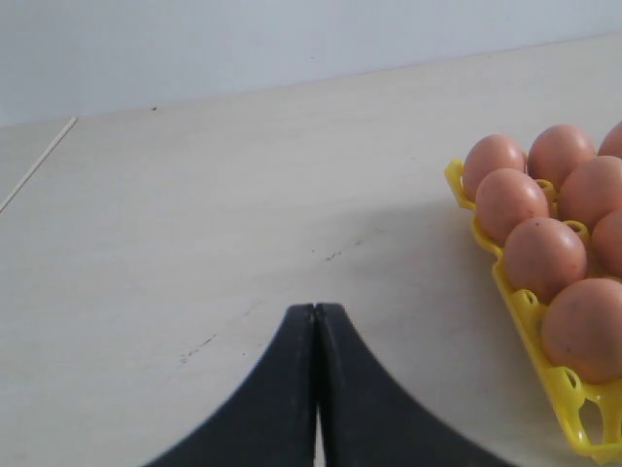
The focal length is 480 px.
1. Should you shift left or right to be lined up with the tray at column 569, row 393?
right
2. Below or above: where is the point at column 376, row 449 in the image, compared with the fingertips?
below
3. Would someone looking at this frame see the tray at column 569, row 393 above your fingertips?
no
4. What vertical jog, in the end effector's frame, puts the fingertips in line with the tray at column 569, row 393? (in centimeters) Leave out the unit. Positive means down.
+8
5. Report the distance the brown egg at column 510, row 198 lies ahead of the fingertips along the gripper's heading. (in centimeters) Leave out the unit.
17
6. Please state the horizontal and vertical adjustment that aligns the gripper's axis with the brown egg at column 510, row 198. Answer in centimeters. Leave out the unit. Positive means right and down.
(+12, +2)
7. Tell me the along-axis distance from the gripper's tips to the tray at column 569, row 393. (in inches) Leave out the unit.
3
